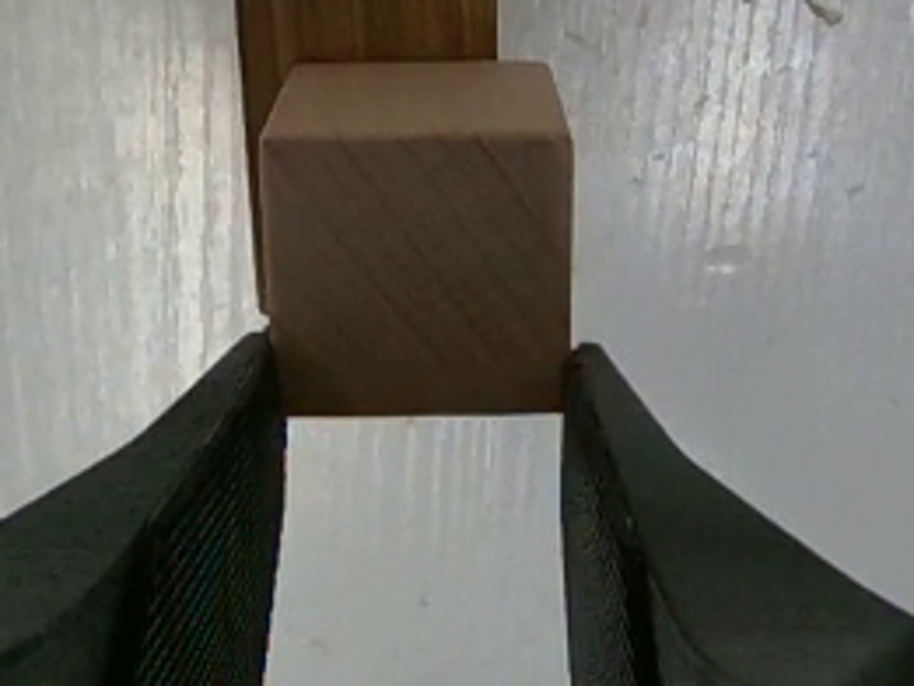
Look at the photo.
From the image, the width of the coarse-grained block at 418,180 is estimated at 0.030m.
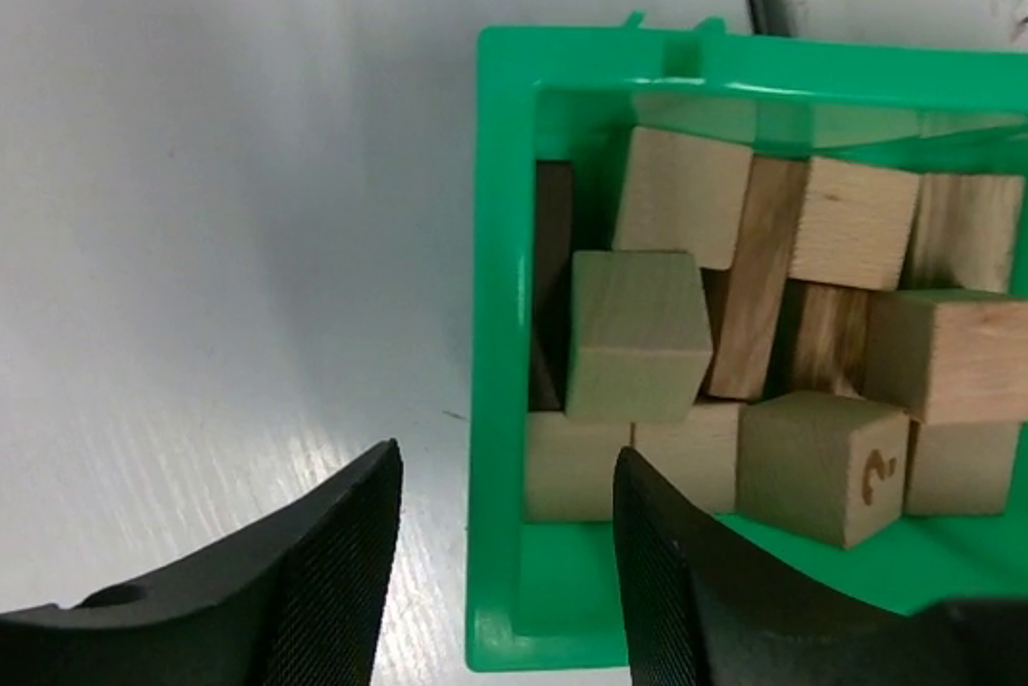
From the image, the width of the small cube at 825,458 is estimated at 0.039m.
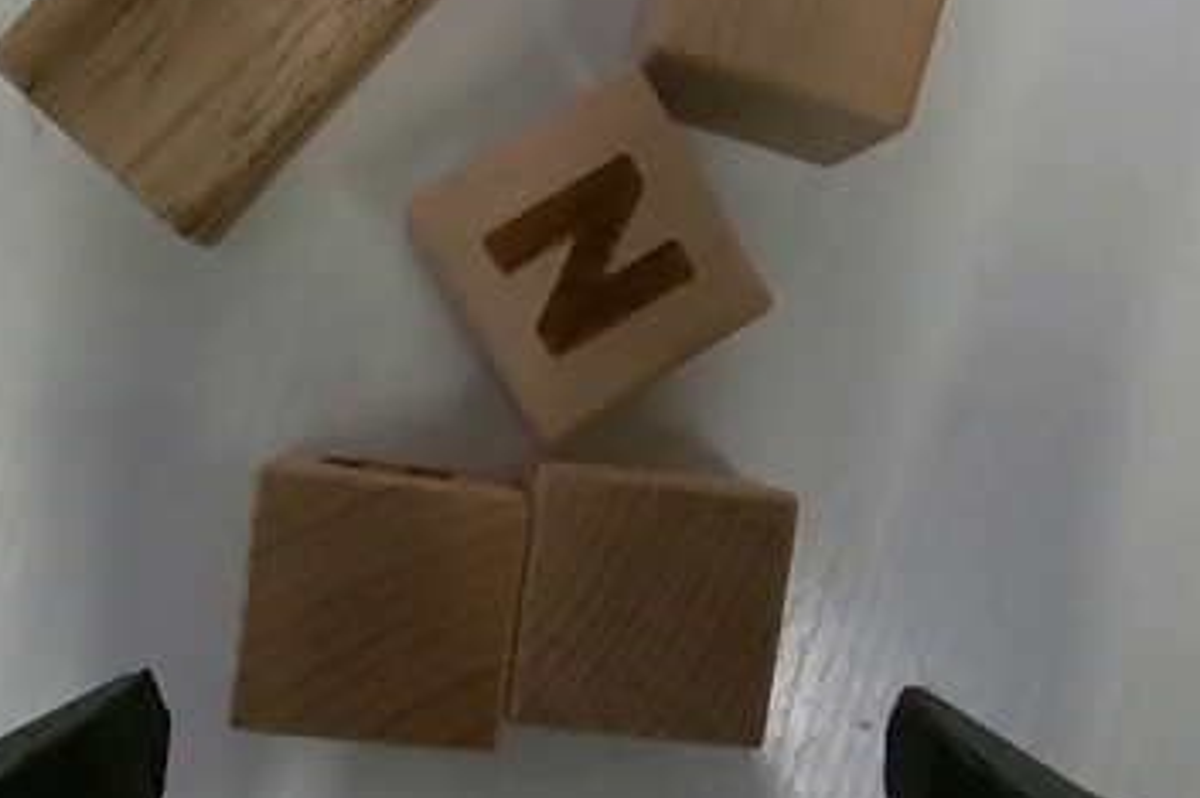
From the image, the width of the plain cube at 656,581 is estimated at 0.029m.
